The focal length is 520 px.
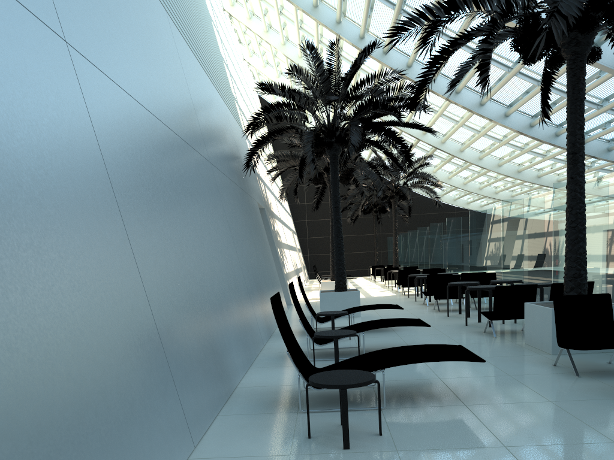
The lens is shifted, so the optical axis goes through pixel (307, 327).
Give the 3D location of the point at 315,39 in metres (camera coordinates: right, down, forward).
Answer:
(0.32, -11.49, 20.87)

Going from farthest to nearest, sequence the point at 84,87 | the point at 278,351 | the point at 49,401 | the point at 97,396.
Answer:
1. the point at 278,351
2. the point at 84,87
3. the point at 97,396
4. the point at 49,401

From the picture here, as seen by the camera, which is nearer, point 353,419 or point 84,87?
point 84,87

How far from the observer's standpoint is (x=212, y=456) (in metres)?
4.10

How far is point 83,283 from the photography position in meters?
3.14

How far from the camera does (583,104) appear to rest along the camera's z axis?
729 cm

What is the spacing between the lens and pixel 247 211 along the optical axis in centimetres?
1215

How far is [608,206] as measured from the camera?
28.8 ft

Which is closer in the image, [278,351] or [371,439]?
[371,439]

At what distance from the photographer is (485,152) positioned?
23.5 m

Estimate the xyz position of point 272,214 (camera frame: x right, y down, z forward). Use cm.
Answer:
(-130, -426, 1969)

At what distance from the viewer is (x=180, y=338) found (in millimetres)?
4695

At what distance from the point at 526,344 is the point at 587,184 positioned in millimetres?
3519

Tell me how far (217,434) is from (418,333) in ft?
19.7

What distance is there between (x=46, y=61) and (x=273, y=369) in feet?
15.2

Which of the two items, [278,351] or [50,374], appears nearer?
[50,374]

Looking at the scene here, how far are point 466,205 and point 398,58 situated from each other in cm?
1992

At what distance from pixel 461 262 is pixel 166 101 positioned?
44.5ft

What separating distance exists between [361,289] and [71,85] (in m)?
20.1

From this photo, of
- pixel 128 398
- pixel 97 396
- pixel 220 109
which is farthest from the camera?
pixel 220 109

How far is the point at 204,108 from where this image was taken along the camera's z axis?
9.94m

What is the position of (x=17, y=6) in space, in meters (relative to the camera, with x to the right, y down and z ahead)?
(-1.81, -2.01, 3.28)

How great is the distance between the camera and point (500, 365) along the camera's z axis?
22.1 ft
